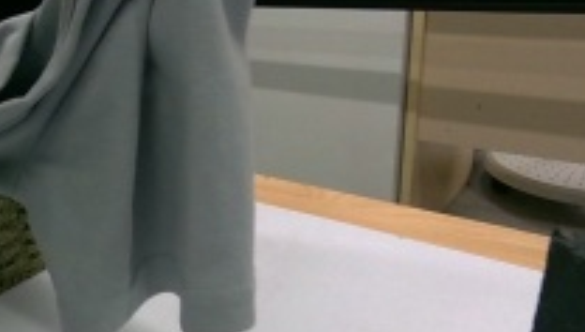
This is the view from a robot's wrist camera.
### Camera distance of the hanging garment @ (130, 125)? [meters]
0.217

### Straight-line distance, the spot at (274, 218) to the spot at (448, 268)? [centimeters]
13.8

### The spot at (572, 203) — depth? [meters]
1.934

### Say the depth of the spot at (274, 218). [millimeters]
492

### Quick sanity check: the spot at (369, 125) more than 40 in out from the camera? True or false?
true

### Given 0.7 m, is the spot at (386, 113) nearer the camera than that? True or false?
false

